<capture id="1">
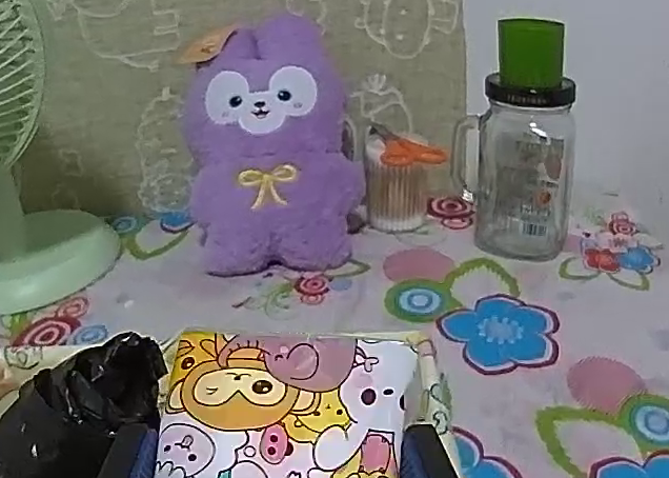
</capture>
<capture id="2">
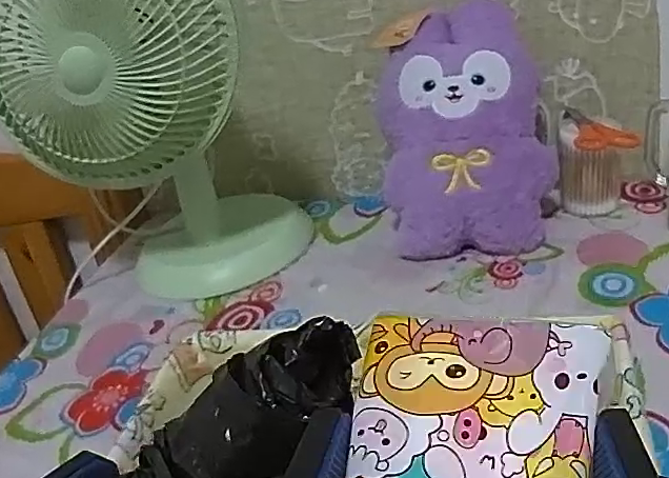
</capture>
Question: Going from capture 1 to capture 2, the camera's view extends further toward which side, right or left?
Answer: Left

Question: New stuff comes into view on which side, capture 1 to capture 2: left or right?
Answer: Left

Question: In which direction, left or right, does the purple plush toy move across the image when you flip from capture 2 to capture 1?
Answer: Left

